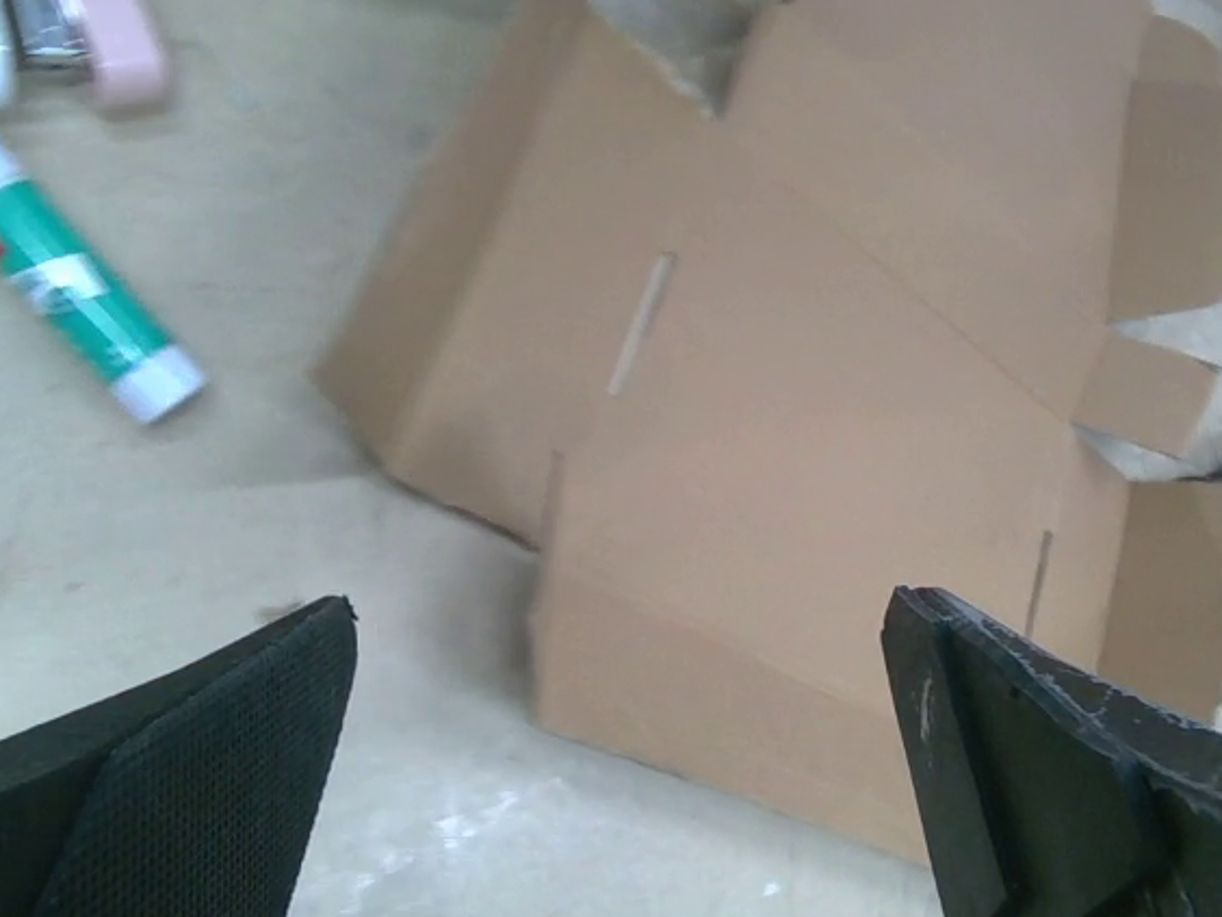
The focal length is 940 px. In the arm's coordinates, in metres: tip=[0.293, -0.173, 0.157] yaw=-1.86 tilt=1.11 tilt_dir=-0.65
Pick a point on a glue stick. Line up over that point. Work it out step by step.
Glue stick: pixel (44, 280)
Where the gripper would land: (352, 597)
Offset right in the picture ≈ -0.082 m
Offset up in the picture ≈ 0.072 m
Picture right, in the arm's axes = (cos(yaw), sin(yaw)) = (cos(-1.86), sin(-1.86)) = (-0.285, -0.958)
Picture up, in the arm's axes = (-sin(yaw), cos(yaw)) = (0.958, -0.285)
Move = offset right × picture right + offset up × picture up = -0.082 × (-0.285, -0.958) + 0.072 × (0.958, -0.285) = (0.092, 0.058) m
Target = tip + move = (0.293, -0.173) + (0.092, 0.058) = (0.385, -0.115) m
Distance to move = √(0.092² + 0.058²) = 0.109 m
Lined up before moving (within 0.02 m)? 0.109 ≥ 0.02, so no
